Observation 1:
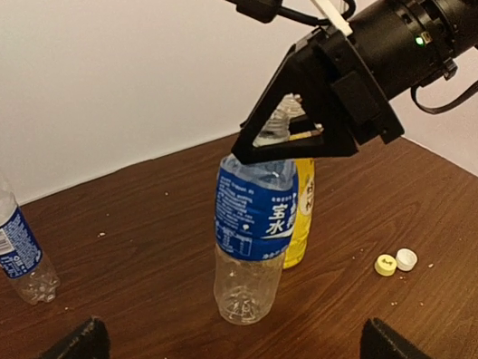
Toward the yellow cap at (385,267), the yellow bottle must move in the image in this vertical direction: down.
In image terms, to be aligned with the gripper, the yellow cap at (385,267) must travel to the left.
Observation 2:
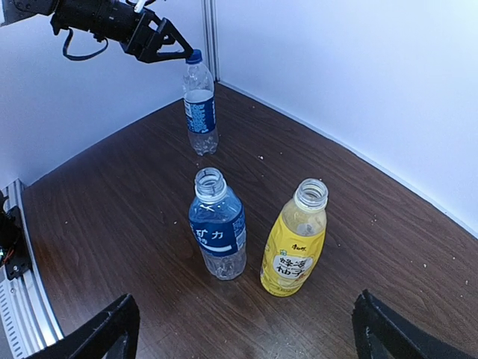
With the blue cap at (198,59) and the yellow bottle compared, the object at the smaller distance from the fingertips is the yellow bottle.
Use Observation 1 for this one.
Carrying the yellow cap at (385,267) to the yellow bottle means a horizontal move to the left in the frame.
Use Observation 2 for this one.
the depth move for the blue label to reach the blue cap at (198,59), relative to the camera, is farther
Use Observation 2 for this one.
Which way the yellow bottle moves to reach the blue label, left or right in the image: left.
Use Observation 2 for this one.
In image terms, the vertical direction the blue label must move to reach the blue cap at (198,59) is up.
